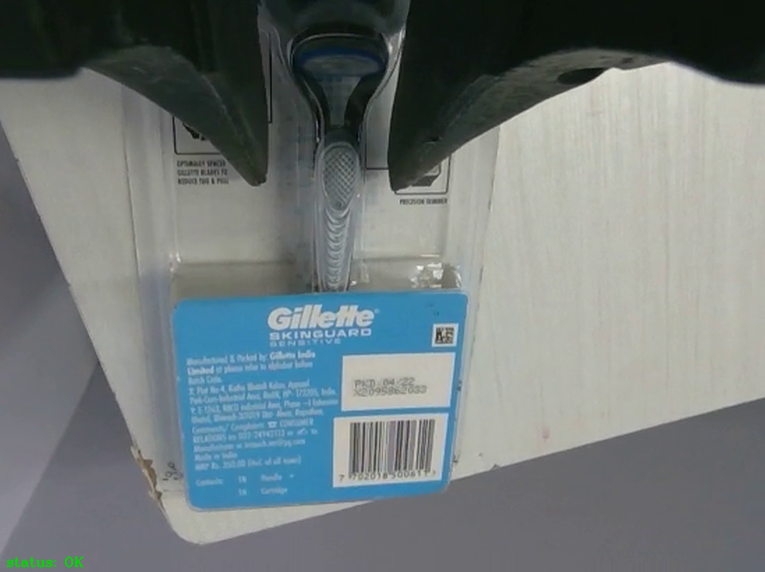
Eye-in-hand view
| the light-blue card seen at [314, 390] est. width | 78 mm |
